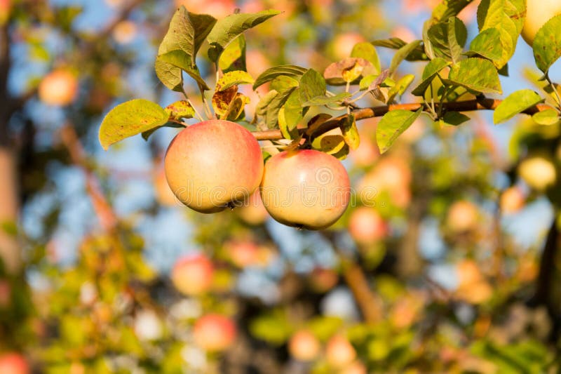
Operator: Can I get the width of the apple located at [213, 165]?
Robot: About 6.5 cm.
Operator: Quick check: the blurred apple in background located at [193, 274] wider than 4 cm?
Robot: Yes.
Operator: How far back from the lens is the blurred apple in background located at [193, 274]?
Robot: About 154.1 cm.
